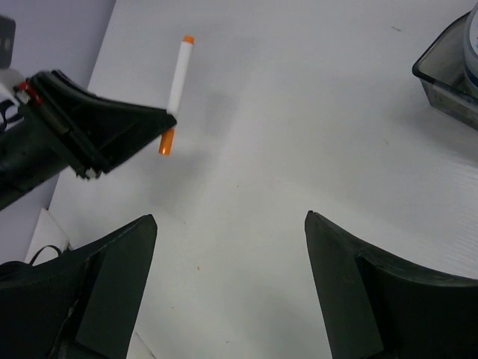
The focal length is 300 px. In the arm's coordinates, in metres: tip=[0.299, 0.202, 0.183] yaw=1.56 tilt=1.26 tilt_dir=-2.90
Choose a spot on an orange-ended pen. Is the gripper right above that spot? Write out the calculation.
Orange-ended pen: pixel (188, 41)
Spot straight below the gripper: (341, 242)
Offset right in the picture ≈ -0.088 m
Offset up in the picture ≈ 0.191 m
Picture right, in the arm's axes = (cos(yaw), sin(yaw)) = (cos(1.56), sin(1.56)) = (0.011, 1.000)
Picture up, in the arm's axes = (-sin(yaw), cos(yaw)) = (-1.000, 0.011)
Move = offset right · picture right + offset up · picture up = -0.088 · (0.011, 1.000) + 0.191 · (-1.000, 0.011) = (-0.192, -0.086) m
New position = tip + move = (0.299, 0.202) + (-0.192, -0.086) = (0.107, 0.116) m
Length of the move = √((-0.192)² + (-0.086)²) = 0.210 m
Lined up (within 0.02 m)? 0.210 ≥ 0.02, so no
